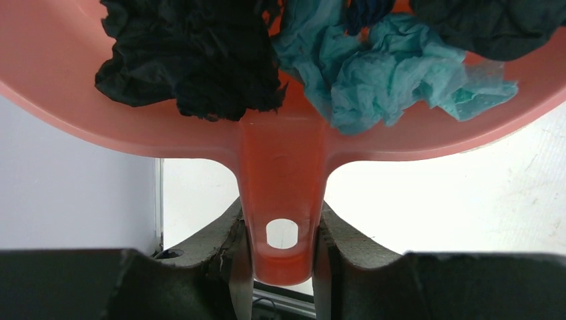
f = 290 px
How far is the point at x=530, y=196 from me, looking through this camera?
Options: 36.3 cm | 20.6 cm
36.3 cm
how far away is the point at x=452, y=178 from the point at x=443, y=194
2.4 cm
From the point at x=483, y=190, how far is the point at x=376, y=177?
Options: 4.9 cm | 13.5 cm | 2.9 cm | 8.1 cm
13.5 cm
